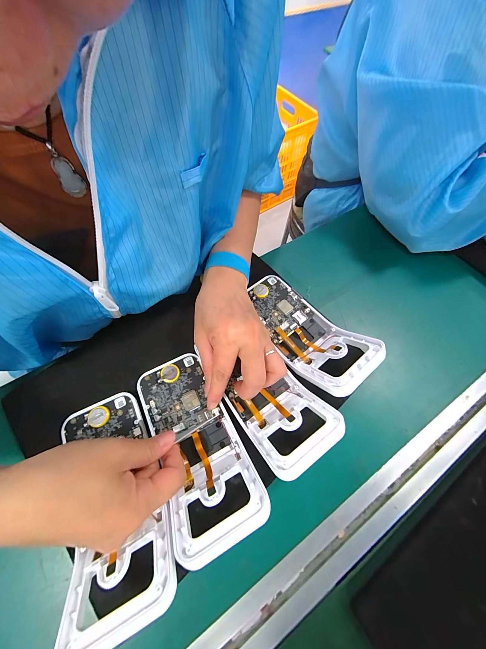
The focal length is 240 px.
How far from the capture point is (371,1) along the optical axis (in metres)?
0.303

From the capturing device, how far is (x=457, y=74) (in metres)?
0.253

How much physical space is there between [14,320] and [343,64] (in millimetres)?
531

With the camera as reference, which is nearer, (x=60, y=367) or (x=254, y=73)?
(x=254, y=73)

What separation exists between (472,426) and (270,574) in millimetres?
265

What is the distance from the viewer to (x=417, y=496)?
0.806ft

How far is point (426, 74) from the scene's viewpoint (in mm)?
264

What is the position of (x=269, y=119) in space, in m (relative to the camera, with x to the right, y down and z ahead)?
(0.025, -0.189, 0.225)

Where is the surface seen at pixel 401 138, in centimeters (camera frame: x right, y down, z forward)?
(19.8, -23.2, 30.3)

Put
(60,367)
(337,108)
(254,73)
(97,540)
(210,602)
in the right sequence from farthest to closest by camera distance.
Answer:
(337,108), (60,367), (210,602), (254,73), (97,540)

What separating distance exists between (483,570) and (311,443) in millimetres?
199

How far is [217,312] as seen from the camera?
23.4cm

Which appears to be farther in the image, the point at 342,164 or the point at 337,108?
the point at 342,164

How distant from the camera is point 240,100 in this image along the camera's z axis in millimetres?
191

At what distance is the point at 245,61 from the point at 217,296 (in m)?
0.179

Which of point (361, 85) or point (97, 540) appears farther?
point (361, 85)

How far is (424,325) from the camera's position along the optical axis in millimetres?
344

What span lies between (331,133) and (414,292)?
1.072ft

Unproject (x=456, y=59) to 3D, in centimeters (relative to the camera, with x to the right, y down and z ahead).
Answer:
(21.9, -27.3, 25.0)

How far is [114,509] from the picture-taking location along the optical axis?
0.156 metres

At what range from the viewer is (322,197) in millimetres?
559

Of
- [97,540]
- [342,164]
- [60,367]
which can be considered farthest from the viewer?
[342,164]

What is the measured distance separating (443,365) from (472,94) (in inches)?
11.73
